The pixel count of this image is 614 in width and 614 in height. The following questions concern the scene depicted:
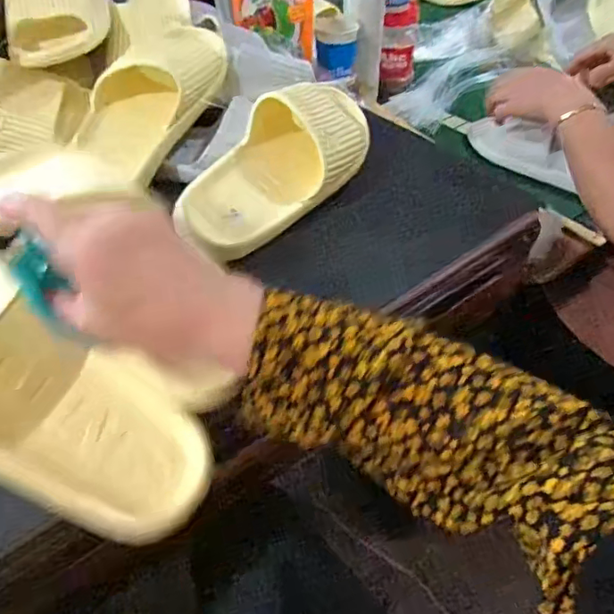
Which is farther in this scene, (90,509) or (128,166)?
(128,166)

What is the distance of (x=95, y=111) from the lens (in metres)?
0.592

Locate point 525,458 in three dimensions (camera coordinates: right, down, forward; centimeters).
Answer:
(11.5, 8.0, 29.6)

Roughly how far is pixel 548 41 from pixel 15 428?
1.209 meters

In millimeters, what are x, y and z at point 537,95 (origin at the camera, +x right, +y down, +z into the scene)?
(306, -281, 742)

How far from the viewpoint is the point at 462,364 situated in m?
0.306

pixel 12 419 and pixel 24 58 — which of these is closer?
pixel 12 419

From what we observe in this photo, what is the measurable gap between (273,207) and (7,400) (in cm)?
29.2

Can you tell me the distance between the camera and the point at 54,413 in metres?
0.331

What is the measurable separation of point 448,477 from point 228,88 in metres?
0.492

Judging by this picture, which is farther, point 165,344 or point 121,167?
point 121,167

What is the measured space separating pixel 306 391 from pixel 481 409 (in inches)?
3.71

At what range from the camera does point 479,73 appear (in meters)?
1.042

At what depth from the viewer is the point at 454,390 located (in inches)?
11.85

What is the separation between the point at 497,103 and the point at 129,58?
502 millimetres

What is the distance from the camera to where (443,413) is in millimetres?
299

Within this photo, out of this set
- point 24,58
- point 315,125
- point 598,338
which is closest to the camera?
point 315,125

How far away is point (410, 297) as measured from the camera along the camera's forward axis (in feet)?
1.712

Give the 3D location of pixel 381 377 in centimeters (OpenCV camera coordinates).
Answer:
(4.0, 3.8, 30.1)

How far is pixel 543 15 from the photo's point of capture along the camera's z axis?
44.51 inches

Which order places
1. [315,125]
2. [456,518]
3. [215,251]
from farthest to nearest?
1. [315,125]
2. [215,251]
3. [456,518]

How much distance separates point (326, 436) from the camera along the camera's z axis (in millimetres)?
318

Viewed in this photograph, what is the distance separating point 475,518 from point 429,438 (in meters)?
0.048
